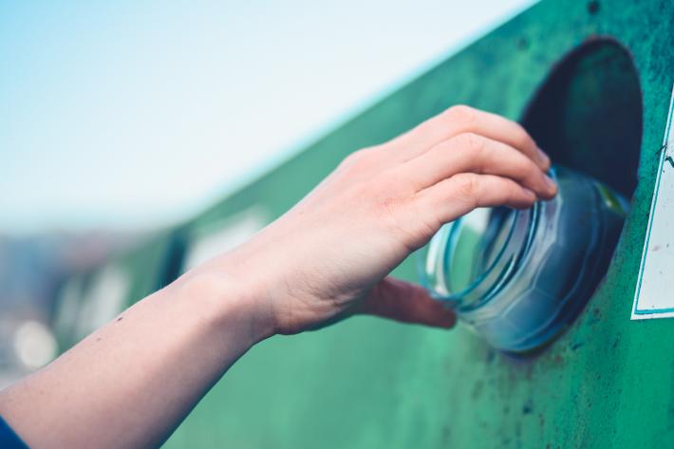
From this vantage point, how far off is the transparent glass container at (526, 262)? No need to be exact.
50 cm.
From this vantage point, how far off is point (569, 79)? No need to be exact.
59 cm.
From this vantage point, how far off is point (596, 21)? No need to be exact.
55 cm.
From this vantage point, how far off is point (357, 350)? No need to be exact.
74 cm.
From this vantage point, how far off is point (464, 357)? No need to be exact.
60 cm.
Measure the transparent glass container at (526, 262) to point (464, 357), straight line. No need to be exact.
12 cm.
